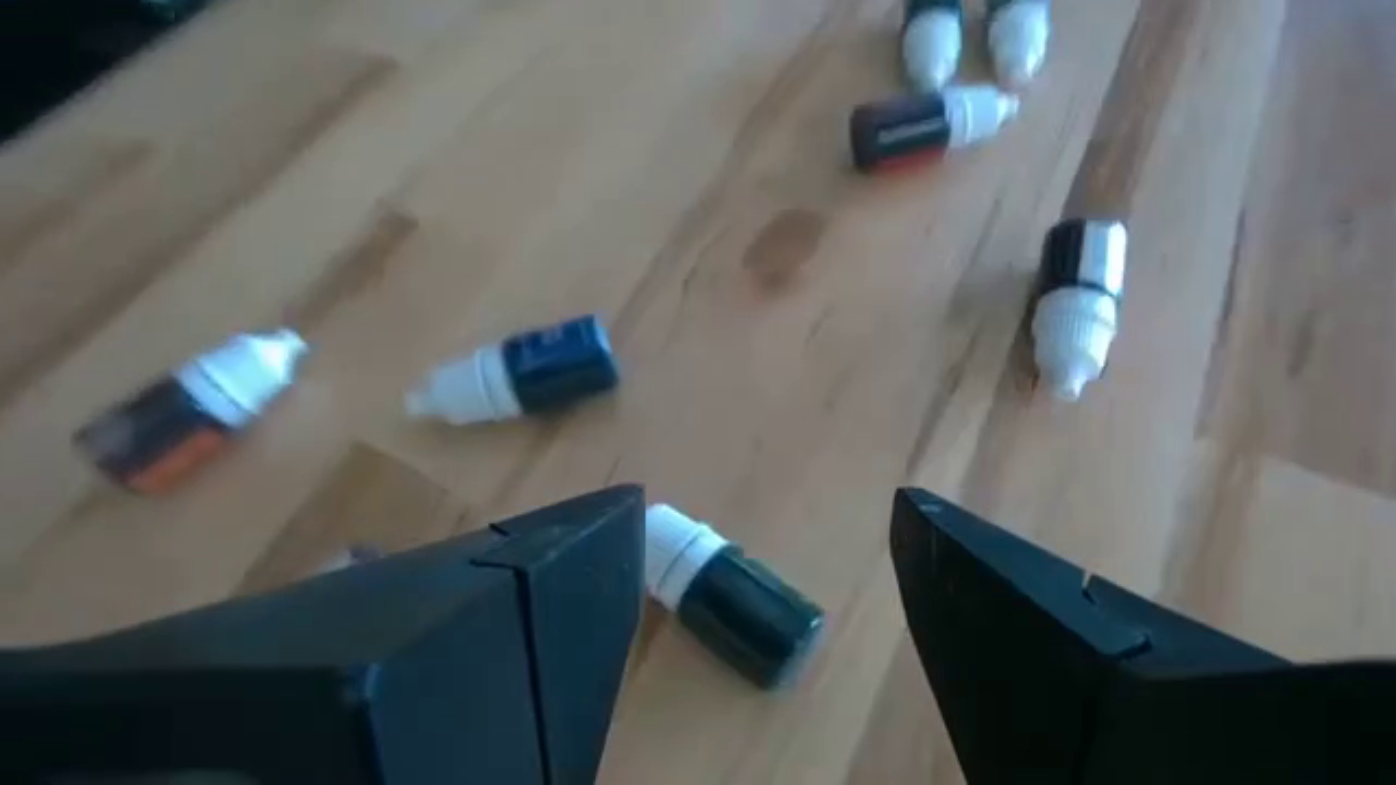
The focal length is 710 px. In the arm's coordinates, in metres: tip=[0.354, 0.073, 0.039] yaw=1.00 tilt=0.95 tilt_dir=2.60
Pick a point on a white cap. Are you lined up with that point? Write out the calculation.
White cap: pixel (679, 550)
Where the gripper would land, going straight down: (776, 584)
Error right in the image ≈ -0.019 m
Error up in the image ≈ 0.008 m
Image right, in the arm's axes = (cos(yaw), sin(yaw)) = (cos(1.00), sin(1.00)) = (0.540, 0.841)
Image up, in the arm's axes = (-sin(yaw), cos(yaw)) = (-0.841, 0.540)
Move = error right * image right + error up * image up = -0.019 * (0.540, 0.841) + 0.008 * (-0.841, 0.540) = (-0.017, -0.012) m
Goal = tip + move = (0.354, 0.073) + (-0.017, -0.012) = (0.337, 0.061) m
Length of the move = sqrt((-0.017)^2 + (-0.012)^2) = 0.021 m
Lined up (within 0.02 m)? 0.021 >= 0.02, so no
